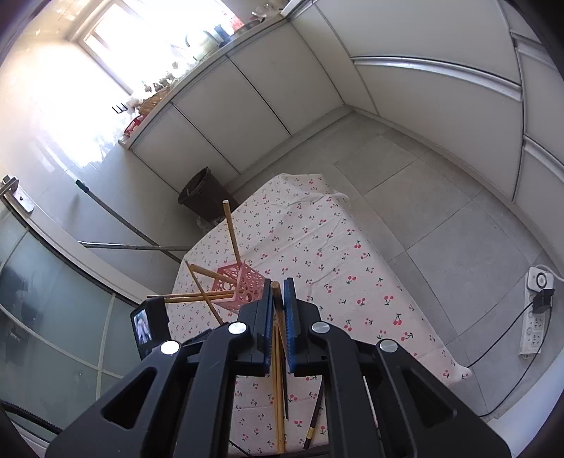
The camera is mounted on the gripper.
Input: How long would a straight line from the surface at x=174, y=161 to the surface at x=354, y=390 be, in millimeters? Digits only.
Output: 1412
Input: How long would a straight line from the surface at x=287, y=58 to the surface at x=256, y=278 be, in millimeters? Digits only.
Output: 1176
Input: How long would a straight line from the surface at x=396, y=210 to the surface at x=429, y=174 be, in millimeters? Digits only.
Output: 206
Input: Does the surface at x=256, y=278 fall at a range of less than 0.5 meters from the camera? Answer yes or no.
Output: yes
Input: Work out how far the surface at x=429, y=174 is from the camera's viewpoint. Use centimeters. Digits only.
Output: 62.9
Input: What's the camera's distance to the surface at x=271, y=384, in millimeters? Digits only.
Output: 301
